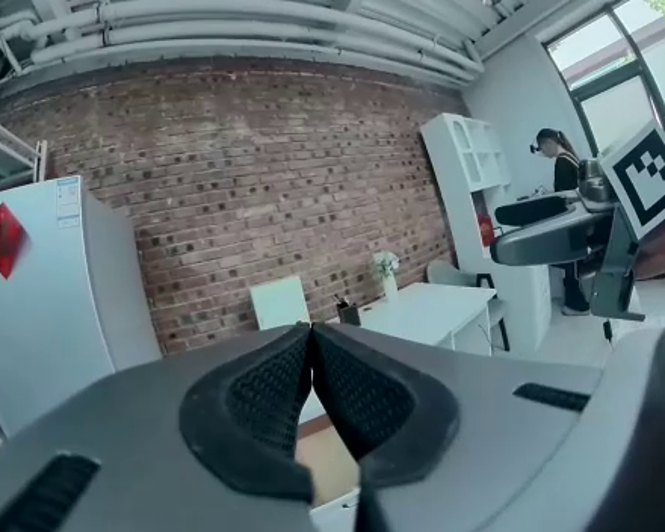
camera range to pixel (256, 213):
112.1 centimetres
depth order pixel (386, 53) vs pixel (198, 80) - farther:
pixel (386, 53)
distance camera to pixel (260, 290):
103.2 centimetres
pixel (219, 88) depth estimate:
94.4 centimetres
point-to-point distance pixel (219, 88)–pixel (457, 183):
177.3 centimetres
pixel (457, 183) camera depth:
158.0 centimetres
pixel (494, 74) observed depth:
169.7 centimetres
